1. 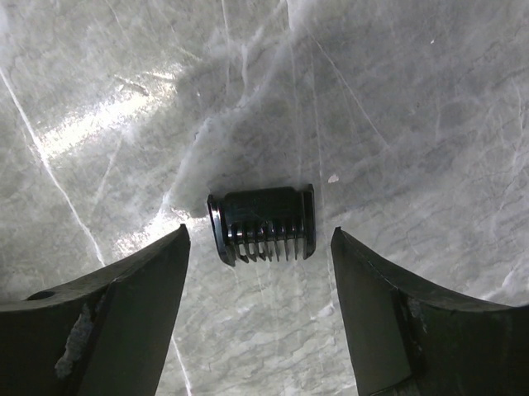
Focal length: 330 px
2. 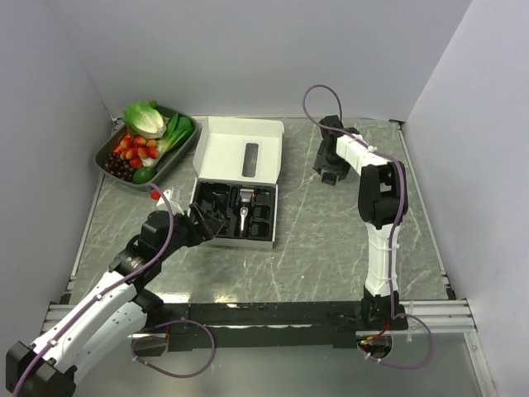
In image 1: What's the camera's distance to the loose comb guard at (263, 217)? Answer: 0.152 m
